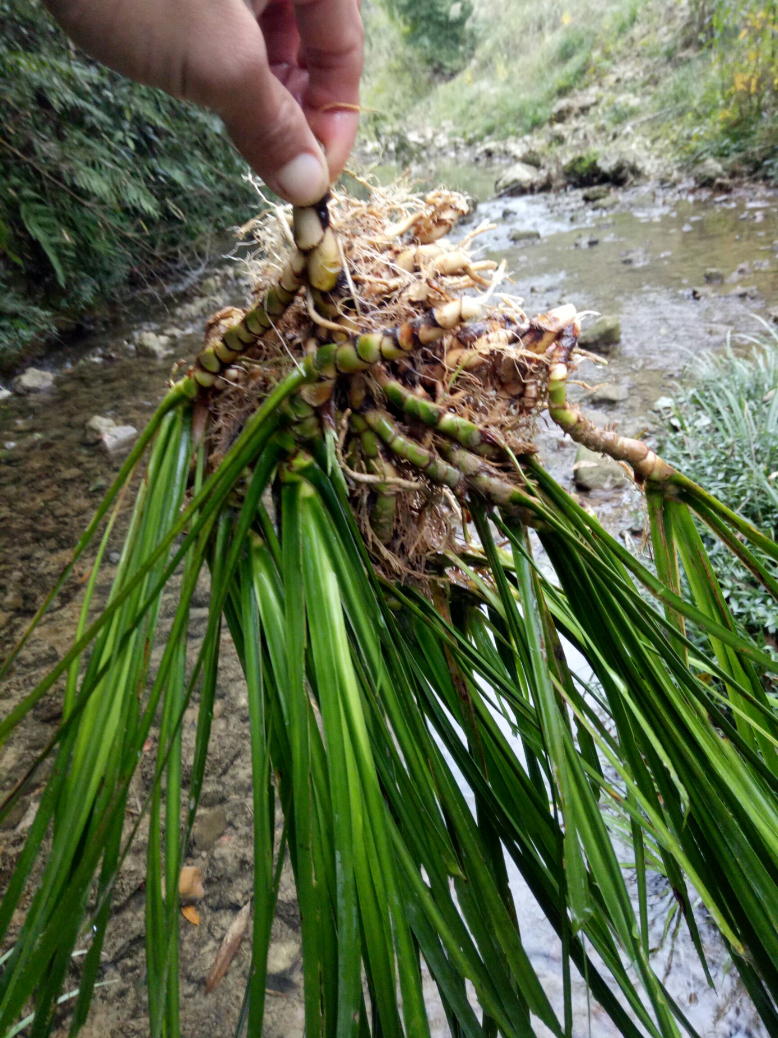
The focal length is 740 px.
How far is the wet rock at column 601, row 169 from me, looking through this camera?
A: 6.22 m
B: 3.93 m
B
What's the range from the camera to the dry leaf on ground at column 228, row 948?
A: 0.42 m
B: 0.77 m
B
How far back from the lens is the stone in stream at column 596, row 470?
A: 3.89 m
B: 1.96 m
C: 2.76 m
D: 1.39 m
D
